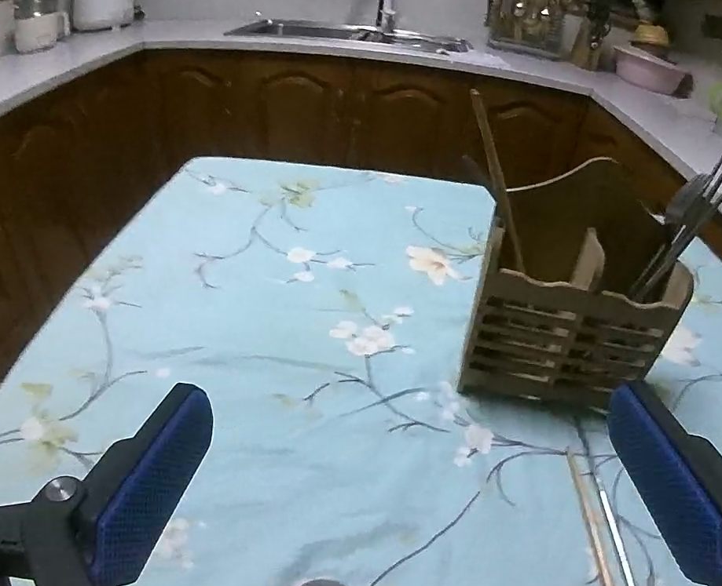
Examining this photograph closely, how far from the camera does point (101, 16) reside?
144.4 cm

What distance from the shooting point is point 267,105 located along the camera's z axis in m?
1.413

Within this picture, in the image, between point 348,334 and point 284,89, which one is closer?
point 348,334

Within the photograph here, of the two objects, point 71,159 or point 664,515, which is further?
point 71,159

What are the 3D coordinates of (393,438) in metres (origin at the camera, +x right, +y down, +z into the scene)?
(0.022, 0.105, 0.341)

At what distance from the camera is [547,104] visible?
133.8cm

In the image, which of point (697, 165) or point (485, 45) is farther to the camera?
point (485, 45)

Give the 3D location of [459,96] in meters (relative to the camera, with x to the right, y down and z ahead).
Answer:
(0.290, -0.591, 1.354)

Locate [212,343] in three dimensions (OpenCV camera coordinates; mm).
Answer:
(-127, 44, 400)

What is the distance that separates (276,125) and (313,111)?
12.8 centimetres

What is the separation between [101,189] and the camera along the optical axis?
1318mm

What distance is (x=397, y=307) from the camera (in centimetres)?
45.7

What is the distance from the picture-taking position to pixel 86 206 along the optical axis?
1.250 m

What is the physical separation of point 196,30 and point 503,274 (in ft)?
5.309

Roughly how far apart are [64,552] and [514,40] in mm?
1892

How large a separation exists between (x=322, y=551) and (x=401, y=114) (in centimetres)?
134.2

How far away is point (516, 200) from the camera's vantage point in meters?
0.346

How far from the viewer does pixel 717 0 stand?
3.964 ft

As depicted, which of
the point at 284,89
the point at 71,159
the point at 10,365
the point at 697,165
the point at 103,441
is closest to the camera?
the point at 103,441

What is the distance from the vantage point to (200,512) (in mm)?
279

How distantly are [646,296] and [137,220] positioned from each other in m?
0.543

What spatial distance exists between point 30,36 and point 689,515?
1.799 metres

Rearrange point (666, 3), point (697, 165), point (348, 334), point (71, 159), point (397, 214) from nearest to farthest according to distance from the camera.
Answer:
point (348, 334)
point (397, 214)
point (697, 165)
point (71, 159)
point (666, 3)
